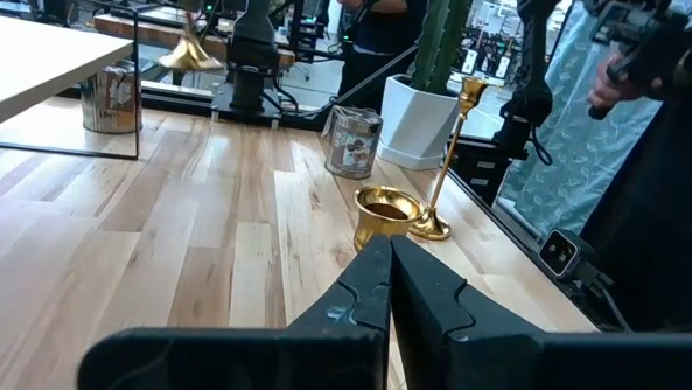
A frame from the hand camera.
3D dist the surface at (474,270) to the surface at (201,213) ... 0.320 metres
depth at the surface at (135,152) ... 0.524 metres
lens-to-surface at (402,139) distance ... 0.674 metres
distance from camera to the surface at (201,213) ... 0.428 metres
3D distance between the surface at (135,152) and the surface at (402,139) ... 0.418 metres
